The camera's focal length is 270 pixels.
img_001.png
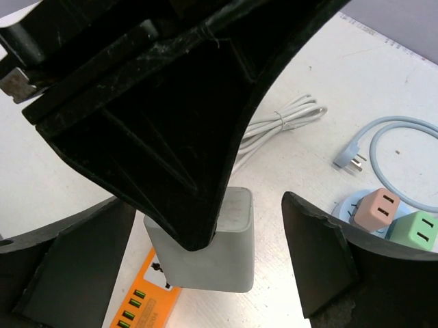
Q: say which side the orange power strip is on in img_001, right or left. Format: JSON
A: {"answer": "left"}
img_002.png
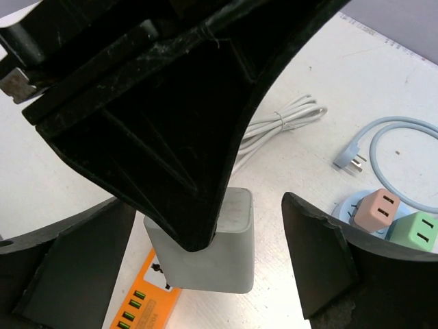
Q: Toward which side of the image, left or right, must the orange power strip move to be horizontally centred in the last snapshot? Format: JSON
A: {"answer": "right"}
